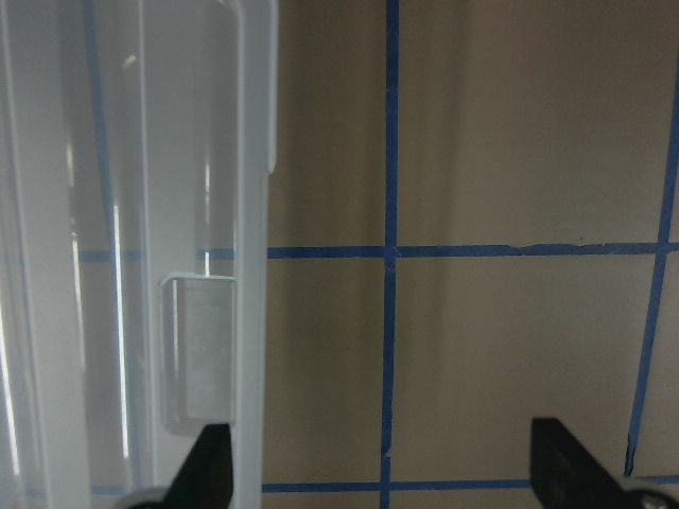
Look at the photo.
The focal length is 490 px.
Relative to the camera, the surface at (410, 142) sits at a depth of 40.9 cm.
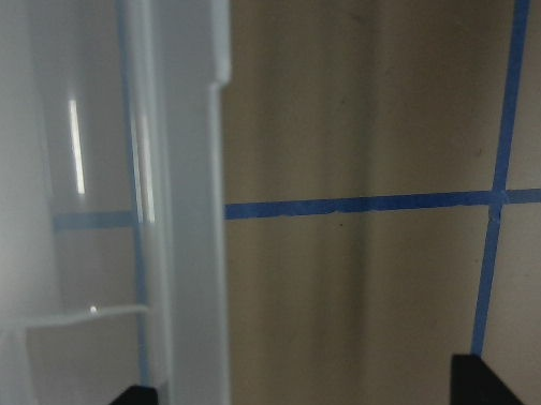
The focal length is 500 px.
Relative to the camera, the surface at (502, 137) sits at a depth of 33.0 cm.
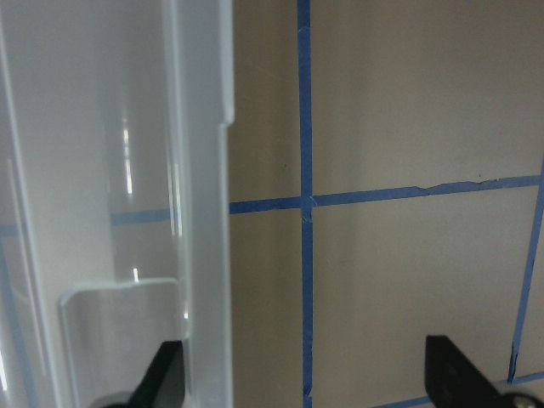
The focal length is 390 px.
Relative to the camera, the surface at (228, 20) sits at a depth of 28.6 cm.
